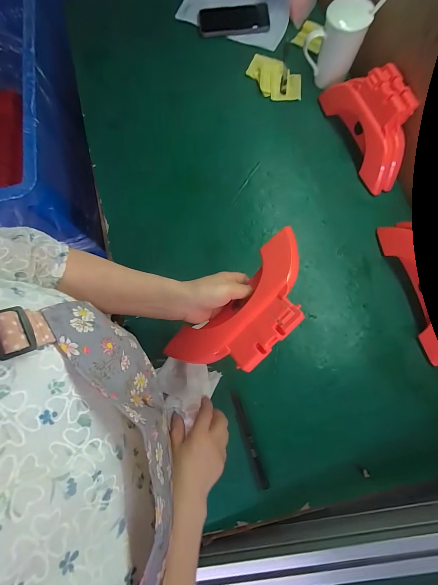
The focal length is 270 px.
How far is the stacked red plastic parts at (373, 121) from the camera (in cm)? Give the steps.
Edges: (333, 85), (391, 189)
Physical size ≈ 21.6 cm
Size in the image = √((391 - 333)² + (189 - 85)²) = 119 px
Depth = focal length × physical size / size in the image = 270 × 21.6 / 119 = 49.0 cm
